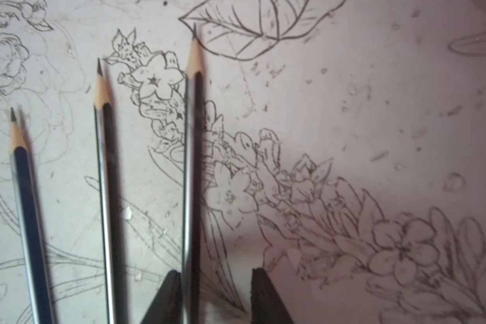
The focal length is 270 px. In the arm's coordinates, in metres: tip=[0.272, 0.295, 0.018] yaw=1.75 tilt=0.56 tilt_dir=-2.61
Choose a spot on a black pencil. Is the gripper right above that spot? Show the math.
Black pencil: at (189, 170)
Spot straight below the gripper: (220, 275)
Offset right in the picture ≈ -0.012 m
Offset up in the picture ≈ 0.039 m
Picture right, in the arm's axes = (cos(yaw), sin(yaw)) = (cos(1.75), sin(1.75)) = (-0.178, 0.984)
Picture up, in the arm's axes = (-sin(yaw), cos(yaw)) = (-0.984, -0.178)
Move = offset right × picture right + offset up × picture up = -0.012 × (-0.178, 0.984) + 0.039 × (-0.984, -0.178) = (-0.036, -0.019) m
Target = tip + move = (0.272, 0.295) + (-0.036, -0.019) = (0.236, 0.276) m
Length of the move = √((-0.036)² + (-0.019)²) = 0.041 m
Lined up (within 0.02 m)? 0.041 ≥ 0.02, so no
